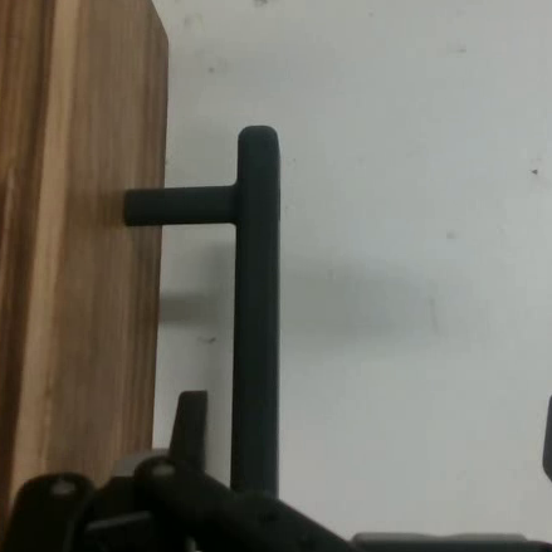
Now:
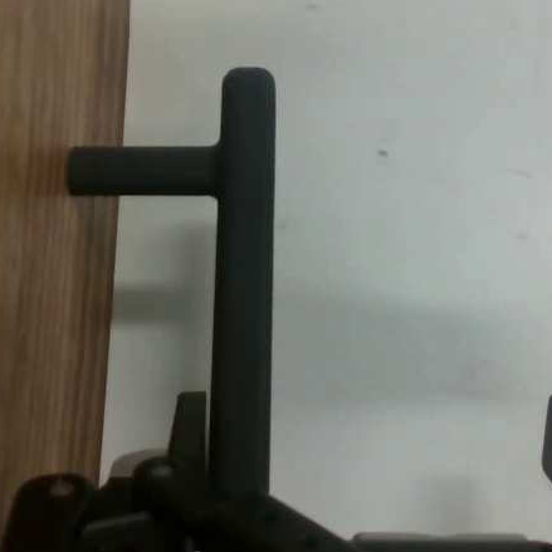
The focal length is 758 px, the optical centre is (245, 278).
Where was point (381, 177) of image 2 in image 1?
[537, 189]
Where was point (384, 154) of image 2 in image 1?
[538, 169]
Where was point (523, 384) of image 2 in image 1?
out of view
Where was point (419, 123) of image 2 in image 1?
out of view
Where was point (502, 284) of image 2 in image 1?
out of view
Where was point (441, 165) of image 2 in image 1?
out of view
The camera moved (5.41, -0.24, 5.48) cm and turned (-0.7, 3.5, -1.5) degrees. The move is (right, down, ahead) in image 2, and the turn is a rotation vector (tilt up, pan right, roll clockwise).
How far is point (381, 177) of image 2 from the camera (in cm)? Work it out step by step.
Match in image 1: (537, 189)
Lens distortion: small
Corrected for the turn = (537, 189) rotated by (0.7, -3.5, 1.5) degrees = (488, 189)
Parallax in x = 488 - 381 = 107 px
Pixels from centre = 488 - 245 = 243 px
Depth = (focal length * move right - pixels from centre * move ahead) / parallax = (758 * 5.41 - 243 * 5.48) / 107 = (4100.78 - 1331.64) / 107 = 2769.14 / 107 = 25.9 cm
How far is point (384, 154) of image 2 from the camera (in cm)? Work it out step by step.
Match in image 1: (538, 169)
Lens distortion: small
Corrected for the turn = (538, 169) rotated by (0.7, -3.5, 1.5) degrees = (489, 169)
Parallax in x = 489 - 384 = 105 px
Pixels from centre = 489 - 245 = 244 px
Depth = (focal length * move right - pixels from centre * move ahead) / parallax = (758 * 5.41 - 244 * 5.48) / 105 = (4100.78 - 1337.12) / 105 = 2763.66 / 105 = 26.3 cm
